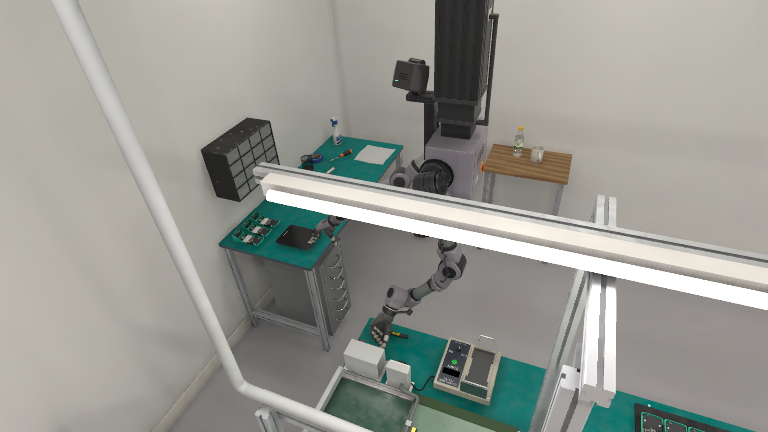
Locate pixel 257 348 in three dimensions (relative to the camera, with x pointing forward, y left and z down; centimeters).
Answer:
(284.3, 81.5, 85.4)

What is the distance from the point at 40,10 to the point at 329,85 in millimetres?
2037

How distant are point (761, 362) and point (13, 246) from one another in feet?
12.22

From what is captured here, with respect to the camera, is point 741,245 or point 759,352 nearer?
point 759,352

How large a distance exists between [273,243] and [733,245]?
3.10m

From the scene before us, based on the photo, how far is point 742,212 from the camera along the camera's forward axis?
2906 millimetres

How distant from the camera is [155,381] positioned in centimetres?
230.2

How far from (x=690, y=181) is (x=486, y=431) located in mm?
2359

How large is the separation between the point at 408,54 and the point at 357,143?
0.75 metres

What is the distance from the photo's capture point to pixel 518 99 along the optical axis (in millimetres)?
3043

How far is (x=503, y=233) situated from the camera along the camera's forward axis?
813 millimetres

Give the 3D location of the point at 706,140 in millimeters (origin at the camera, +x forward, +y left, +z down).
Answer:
(2739, -2002, -469)

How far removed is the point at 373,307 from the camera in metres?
3.06

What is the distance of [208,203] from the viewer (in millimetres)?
2408

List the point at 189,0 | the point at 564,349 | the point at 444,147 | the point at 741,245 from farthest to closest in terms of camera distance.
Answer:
the point at 741,245 > the point at 189,0 > the point at 444,147 > the point at 564,349

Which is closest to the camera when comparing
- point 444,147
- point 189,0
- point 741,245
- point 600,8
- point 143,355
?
point 444,147

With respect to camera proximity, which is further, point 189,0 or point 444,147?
point 189,0

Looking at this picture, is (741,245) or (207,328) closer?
(207,328)

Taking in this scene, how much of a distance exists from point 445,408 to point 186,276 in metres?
1.11

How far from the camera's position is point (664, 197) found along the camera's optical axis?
3048 millimetres

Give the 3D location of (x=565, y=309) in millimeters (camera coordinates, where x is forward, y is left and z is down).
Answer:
(1126, -463, 239)

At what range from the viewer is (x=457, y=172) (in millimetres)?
1557

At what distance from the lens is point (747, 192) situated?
111.13 inches
